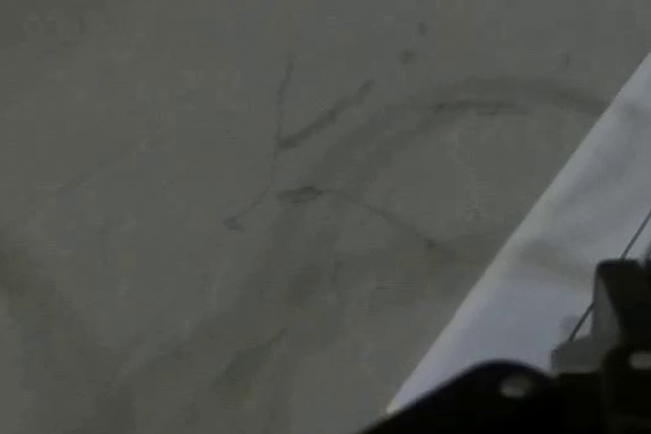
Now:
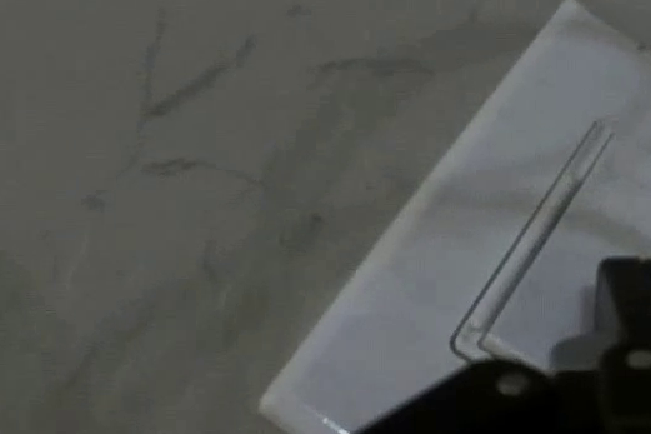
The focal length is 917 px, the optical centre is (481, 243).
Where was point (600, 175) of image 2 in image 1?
out of view
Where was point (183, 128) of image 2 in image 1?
[311, 160]
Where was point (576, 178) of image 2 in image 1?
out of view
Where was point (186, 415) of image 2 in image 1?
[321, 421]
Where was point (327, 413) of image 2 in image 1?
hidden
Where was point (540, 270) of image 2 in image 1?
hidden
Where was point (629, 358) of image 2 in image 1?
on the gripper
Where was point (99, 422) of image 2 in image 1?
[244, 424]
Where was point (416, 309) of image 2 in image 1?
[523, 332]
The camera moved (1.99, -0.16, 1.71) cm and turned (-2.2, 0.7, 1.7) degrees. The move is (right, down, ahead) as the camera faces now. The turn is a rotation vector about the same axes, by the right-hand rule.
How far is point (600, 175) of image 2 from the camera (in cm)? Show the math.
In image 1: out of view, so can't triangulate
Estimated depth ≈ 20.4 cm
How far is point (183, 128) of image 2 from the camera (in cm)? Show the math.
In image 1: (311, 160)
Lens distortion: small
With the camera's turn undone = (311, 160) rotated by (2.2, -0.7, -1.7) degrees = (296, 129)
Parallax in x = 296 - 183 = 113 px
Pixels from centre = 296 - 481 = -185 px
Depth = (focal length * move right - pixels from centre * move ahead) / parallax = (917 * 1.99 - (-185) * 1.71) / 113 = (1824.83 - (-316.35)) / 113 = 2141.18 / 113 = 18.9 cm
